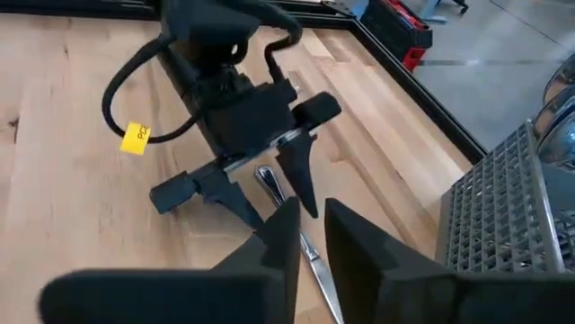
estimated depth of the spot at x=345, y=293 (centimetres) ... 8.1
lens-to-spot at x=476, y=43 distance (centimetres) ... 286.7
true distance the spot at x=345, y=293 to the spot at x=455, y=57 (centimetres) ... 298.6
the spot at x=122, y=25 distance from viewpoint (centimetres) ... 42.1
